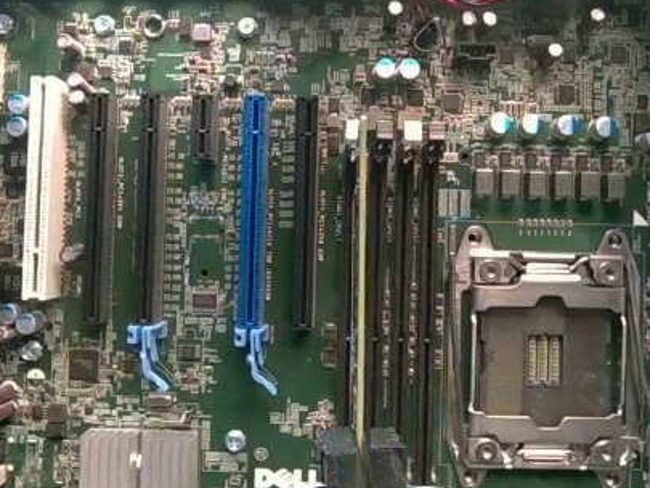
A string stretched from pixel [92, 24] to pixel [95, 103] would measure 3.7 centimeters.
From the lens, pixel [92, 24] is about 25.3 centimeters away.
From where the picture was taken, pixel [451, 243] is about 24.9 centimeters away.
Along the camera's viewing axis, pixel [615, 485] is 25.3 centimeters out.
